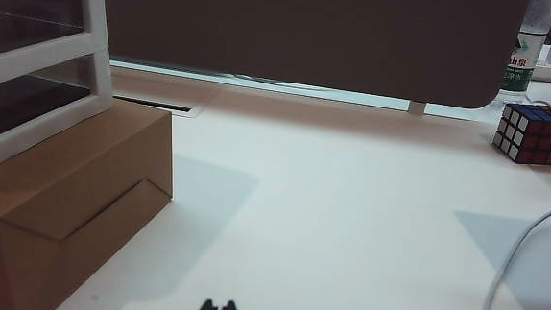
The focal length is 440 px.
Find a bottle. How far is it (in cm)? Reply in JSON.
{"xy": [529, 36], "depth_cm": 69.4}
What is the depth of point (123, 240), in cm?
35.1
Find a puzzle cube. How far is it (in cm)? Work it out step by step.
Pixel: (527, 133)
Edge pixels: (527, 163), (529, 104)
Size in pixels = √((529 − 527)² + (163 − 104)²) = 59 px
True size ≈ 7.8 cm
Distance = focal length × true size ÷ size in pixels = 440 × 7.8 ÷ 59 = 58.2 cm
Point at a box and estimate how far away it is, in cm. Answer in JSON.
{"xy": [55, 199], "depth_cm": 26.9}
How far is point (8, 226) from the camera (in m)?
0.239
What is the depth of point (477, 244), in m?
0.401
